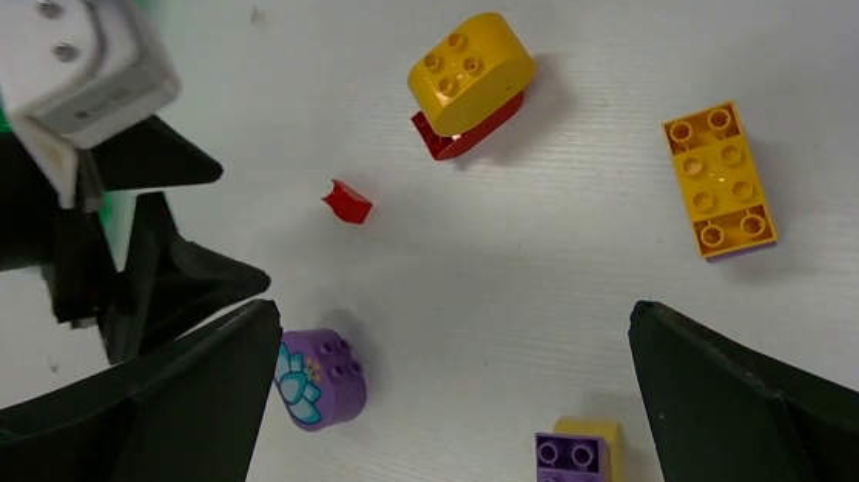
Input: Without touching the camera, which way should the purple brick at (571, 462) be moved sideways so that it's centred horizontally in the frame?
Output: Left
Input: If the robot moves its gripper to the right, does the gripper move away from the yellow rounded brick at (478, 68)? Answer yes or no.
Output: No
Input: From what you can see on screen, is the yellow rounded brick at (478, 68) up or down from the purple brick at (571, 462)?
Output: Up
